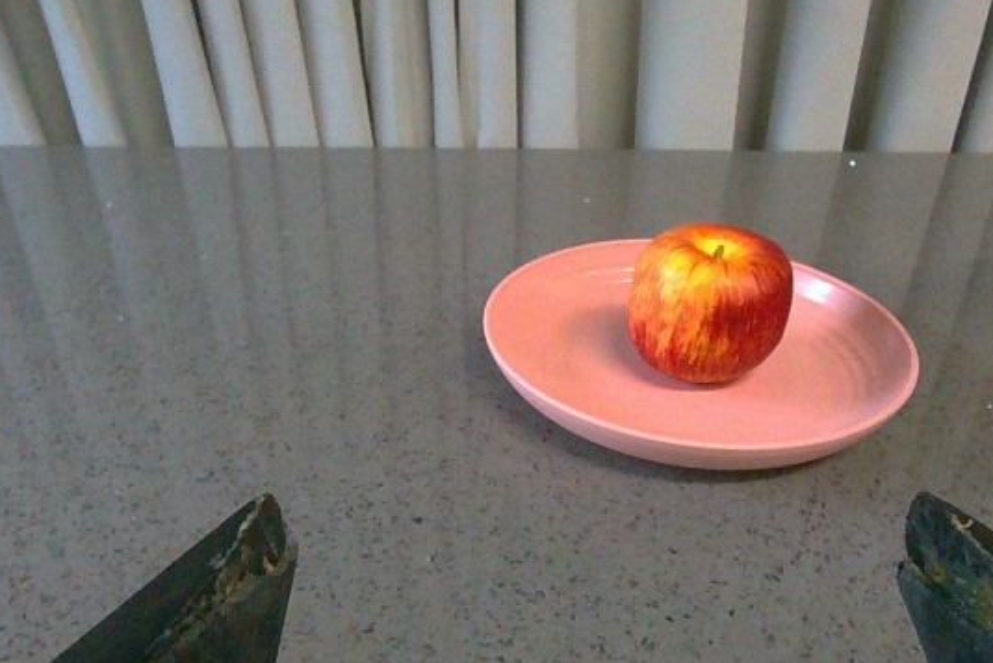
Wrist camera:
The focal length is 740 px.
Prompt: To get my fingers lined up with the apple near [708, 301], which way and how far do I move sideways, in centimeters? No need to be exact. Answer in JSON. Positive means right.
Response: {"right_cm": 7}

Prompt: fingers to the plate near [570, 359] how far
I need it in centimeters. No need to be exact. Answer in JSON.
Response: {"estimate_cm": 25}

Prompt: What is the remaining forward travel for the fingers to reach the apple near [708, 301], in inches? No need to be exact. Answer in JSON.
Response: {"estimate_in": 8}

